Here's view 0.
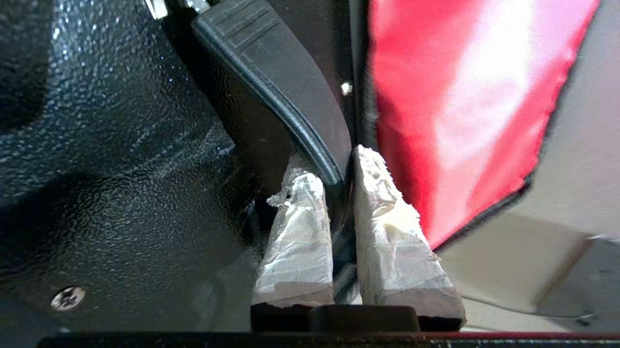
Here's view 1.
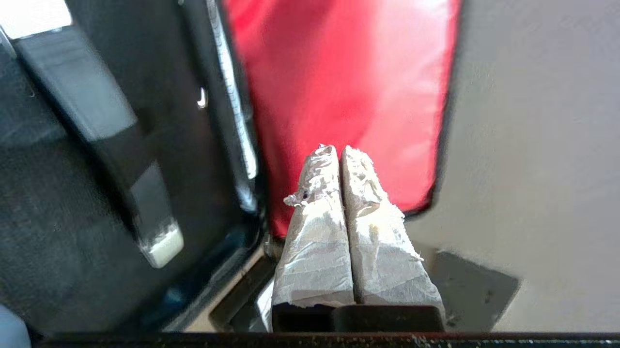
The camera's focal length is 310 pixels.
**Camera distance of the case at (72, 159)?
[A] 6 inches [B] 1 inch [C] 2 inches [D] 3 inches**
[A] 6 inches

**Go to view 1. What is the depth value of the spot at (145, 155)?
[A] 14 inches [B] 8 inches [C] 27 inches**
[B] 8 inches

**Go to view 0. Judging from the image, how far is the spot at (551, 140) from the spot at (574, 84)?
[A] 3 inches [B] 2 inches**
[B] 2 inches

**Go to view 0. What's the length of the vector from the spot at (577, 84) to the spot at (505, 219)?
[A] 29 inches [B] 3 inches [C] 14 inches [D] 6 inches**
[D] 6 inches

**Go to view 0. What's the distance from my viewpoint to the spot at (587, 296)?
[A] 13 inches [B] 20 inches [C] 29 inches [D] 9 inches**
[A] 13 inches

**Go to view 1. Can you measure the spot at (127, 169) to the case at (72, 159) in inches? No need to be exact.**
1 inch.

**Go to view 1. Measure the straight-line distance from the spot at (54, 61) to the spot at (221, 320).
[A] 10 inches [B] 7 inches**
[A] 10 inches

